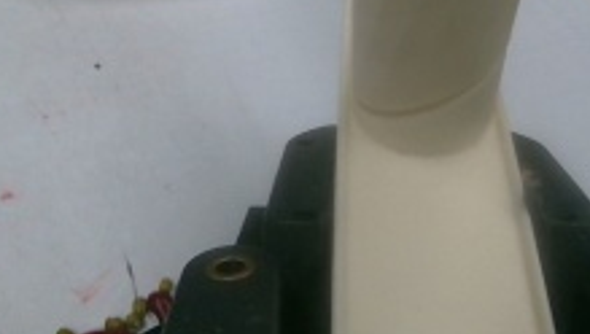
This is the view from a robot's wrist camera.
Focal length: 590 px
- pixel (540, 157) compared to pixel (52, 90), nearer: pixel (540, 157)
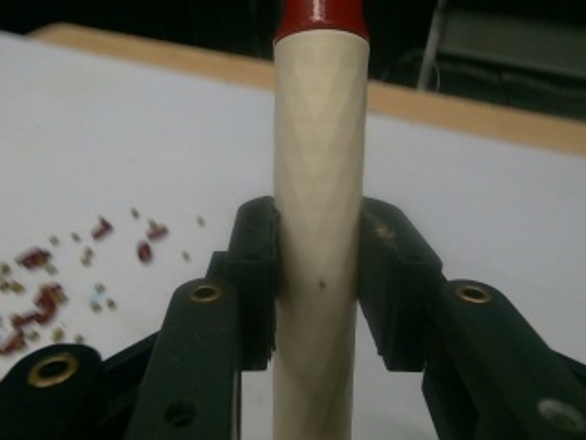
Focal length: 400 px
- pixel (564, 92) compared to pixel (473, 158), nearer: pixel (473, 158)
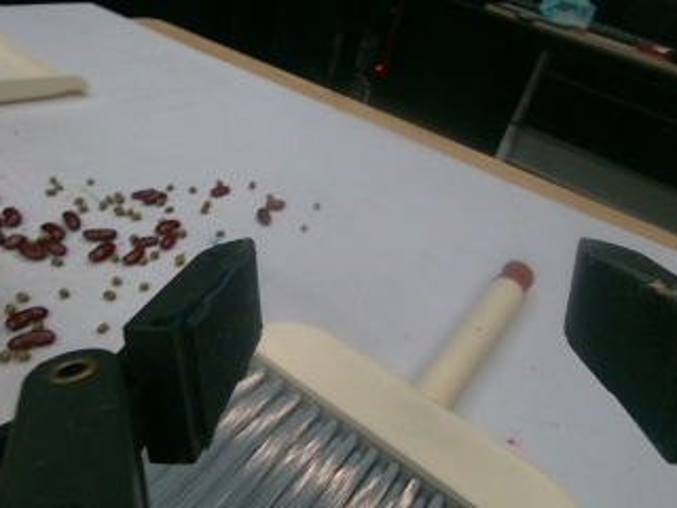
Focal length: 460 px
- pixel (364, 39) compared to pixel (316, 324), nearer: pixel (316, 324)
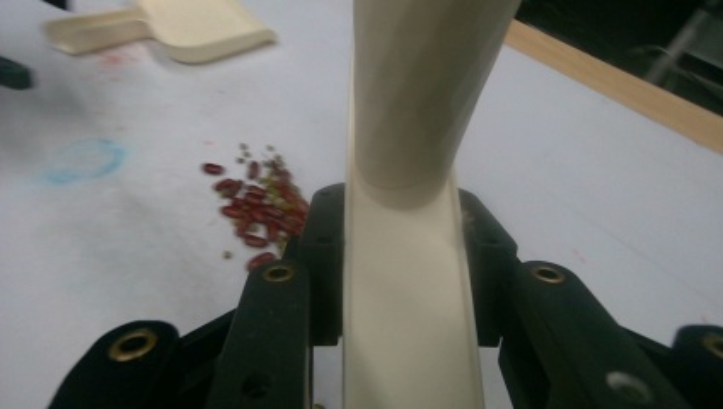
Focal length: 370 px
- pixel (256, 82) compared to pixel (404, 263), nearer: pixel (404, 263)
